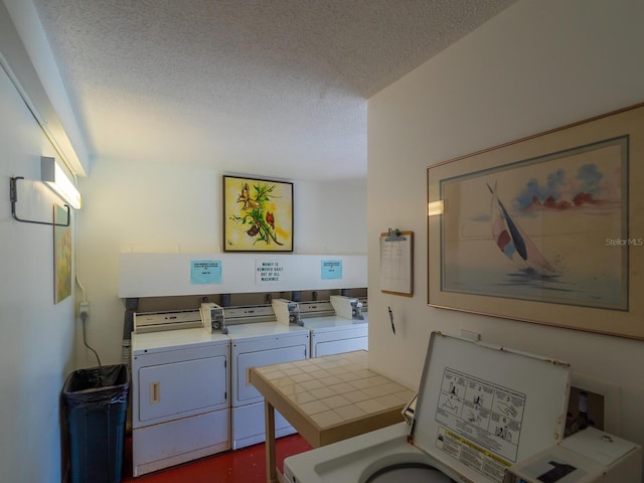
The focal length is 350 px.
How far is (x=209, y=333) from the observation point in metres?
2.93

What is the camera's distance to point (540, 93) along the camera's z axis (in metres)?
1.14

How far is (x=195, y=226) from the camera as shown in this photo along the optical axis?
3.46 m

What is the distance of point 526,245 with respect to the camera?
116 centimetres

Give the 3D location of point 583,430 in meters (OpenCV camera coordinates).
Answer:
(0.72, 0.52, 0.95)

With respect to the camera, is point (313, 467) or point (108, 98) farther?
point (108, 98)

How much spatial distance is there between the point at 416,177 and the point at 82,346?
3.10 metres

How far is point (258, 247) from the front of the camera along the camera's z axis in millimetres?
3705

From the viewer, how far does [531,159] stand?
1.15m

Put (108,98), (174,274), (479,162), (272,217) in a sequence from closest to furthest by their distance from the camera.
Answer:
(479,162) → (108,98) → (174,274) → (272,217)

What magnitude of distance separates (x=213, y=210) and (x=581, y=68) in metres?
3.14

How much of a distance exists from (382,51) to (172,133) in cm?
166

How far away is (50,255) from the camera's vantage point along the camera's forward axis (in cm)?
198

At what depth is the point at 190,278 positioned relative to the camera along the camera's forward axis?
3.15 m

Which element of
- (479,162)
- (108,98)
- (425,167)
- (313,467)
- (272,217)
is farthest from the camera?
(272,217)

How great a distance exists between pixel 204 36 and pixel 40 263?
139cm

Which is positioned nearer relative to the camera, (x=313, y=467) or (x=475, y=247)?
(x=313, y=467)

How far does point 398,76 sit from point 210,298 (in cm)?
269

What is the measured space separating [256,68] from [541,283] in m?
1.49

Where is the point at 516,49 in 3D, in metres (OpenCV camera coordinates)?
(0.68, -0.67, 1.21)

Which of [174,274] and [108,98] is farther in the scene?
[174,274]

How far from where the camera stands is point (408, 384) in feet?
5.44

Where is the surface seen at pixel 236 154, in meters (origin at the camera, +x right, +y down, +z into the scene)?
(-0.73, -0.75, 2.98)
